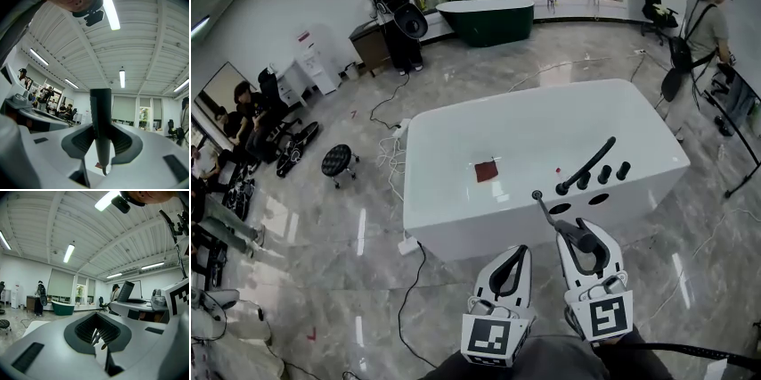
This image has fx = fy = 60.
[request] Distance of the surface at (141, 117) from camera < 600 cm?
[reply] yes
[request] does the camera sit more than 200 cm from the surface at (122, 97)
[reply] yes
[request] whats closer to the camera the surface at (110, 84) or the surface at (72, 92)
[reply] surface at (110, 84)
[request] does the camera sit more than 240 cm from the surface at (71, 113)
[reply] yes
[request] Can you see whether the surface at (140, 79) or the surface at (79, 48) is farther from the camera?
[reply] surface at (140, 79)
